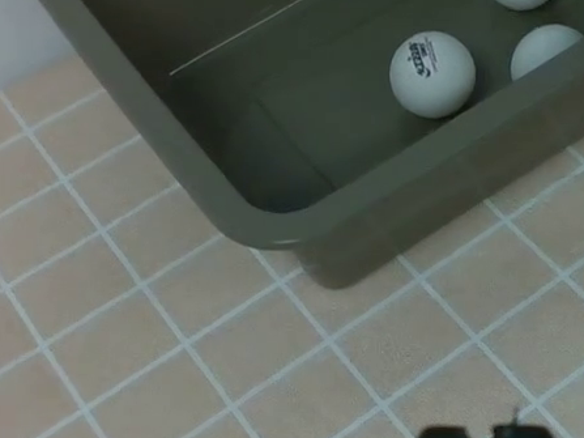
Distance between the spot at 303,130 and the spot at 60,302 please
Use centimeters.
13.6

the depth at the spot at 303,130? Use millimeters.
570

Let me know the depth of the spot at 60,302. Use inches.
21.1

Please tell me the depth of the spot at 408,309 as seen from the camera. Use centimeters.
49.9

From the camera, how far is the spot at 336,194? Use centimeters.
42.7

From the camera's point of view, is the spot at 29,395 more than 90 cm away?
nope

